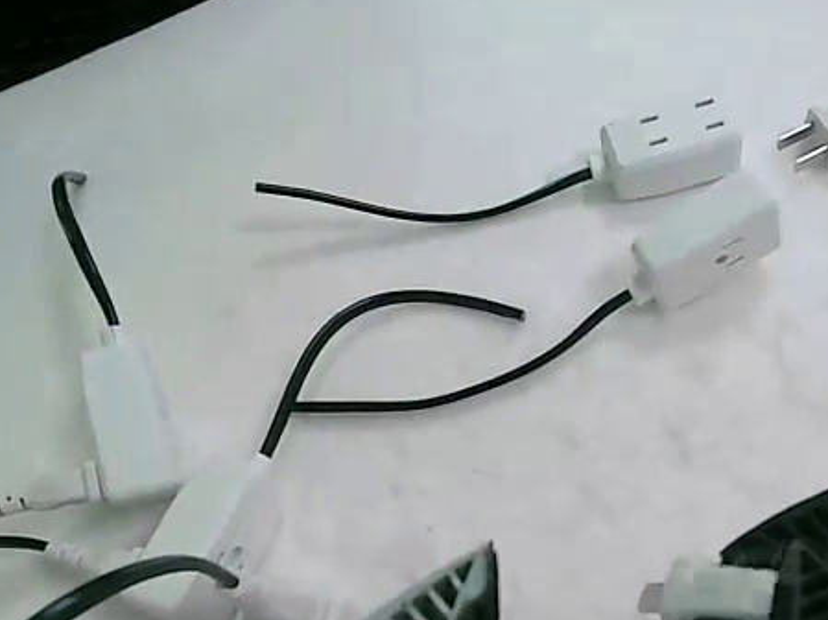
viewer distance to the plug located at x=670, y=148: 0.279 m
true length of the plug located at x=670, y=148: 0.050 m
